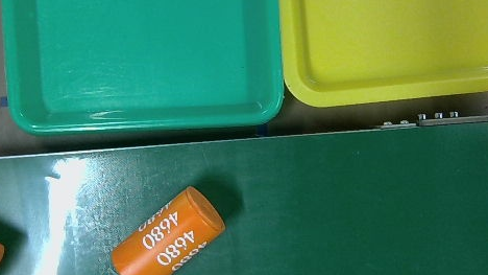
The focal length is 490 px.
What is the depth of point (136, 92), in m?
0.46
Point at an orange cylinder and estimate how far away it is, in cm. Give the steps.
Location: (183, 228)
Opposite edges: (149, 219), (185, 263)
Apparent span = √((185 - 149)² + (263 - 219)²) = 57 px
Actual span ≈ 4.5 cm
Depth = focal length · actual span / apparent span = 490 · 4.5 / 57 = 38.7 cm
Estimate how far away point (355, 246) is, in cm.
41.8
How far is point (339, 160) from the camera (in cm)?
41.4
